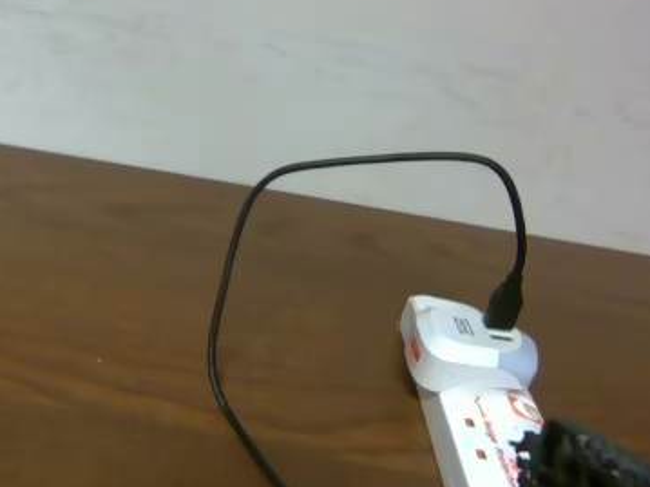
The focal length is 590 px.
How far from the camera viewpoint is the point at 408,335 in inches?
15.03

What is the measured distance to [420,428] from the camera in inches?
13.81

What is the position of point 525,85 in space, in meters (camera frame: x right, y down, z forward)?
(0.181, -0.145, 0.586)

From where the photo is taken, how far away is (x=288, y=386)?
0.354m

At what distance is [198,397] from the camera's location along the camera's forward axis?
32.8cm

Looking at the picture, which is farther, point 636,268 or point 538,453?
point 636,268

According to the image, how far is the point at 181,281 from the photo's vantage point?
0.427m

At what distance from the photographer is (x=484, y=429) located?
0.331 metres

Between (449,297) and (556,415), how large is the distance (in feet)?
0.409

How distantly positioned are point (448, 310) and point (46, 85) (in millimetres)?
438

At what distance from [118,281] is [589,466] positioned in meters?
0.378

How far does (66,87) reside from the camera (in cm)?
55.2

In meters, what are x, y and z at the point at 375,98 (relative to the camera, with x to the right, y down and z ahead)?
(0.045, -0.137, 0.579)

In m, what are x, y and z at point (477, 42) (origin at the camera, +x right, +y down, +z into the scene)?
(0.132, -0.180, 0.564)

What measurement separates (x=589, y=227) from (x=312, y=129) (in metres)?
0.306

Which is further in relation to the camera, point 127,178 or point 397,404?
point 127,178

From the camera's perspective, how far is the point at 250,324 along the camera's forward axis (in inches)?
15.71

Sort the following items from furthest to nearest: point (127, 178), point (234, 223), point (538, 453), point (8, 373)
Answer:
point (127, 178) → point (234, 223) → point (8, 373) → point (538, 453)

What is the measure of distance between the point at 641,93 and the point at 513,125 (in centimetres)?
11.4

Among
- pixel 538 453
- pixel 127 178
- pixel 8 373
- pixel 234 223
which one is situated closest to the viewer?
pixel 538 453

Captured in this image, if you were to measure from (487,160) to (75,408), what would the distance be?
41.6cm

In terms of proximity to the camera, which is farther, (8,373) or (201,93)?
(201,93)

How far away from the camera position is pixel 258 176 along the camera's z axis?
60.7 centimetres
